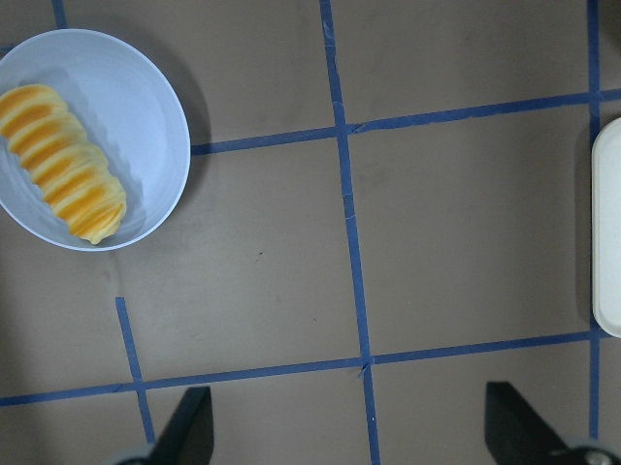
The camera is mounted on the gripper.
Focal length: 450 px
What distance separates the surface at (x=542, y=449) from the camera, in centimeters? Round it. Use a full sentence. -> Relative to the camera, the surface at (x=542, y=449) sits at a depth of 11 cm.
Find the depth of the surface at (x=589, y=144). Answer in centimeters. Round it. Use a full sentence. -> Looking through the camera, the surface at (x=589, y=144) is about 43 cm away.
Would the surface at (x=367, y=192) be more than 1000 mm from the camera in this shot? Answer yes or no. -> no
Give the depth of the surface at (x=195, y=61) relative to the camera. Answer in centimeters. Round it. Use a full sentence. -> Along the camera's viewing axis, the surface at (x=195, y=61) is 42 cm out.
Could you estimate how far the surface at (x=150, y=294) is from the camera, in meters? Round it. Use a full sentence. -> The camera sees the surface at (x=150, y=294) at a depth of 0.47 m.
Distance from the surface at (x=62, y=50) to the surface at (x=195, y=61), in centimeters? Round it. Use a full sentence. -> The distance separating the surface at (x=195, y=61) and the surface at (x=62, y=50) is roughly 12 cm.
